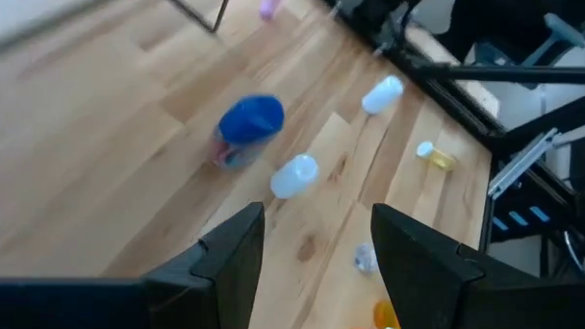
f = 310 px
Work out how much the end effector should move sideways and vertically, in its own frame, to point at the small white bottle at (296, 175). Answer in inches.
Left: 0.4 in, down: 2.6 in
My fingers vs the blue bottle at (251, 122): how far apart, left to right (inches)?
Left: 2.0 in
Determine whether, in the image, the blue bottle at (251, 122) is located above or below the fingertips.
Above
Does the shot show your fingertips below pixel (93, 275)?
No
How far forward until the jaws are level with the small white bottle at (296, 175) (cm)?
20.3 cm
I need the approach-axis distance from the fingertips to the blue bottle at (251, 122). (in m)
0.181 m
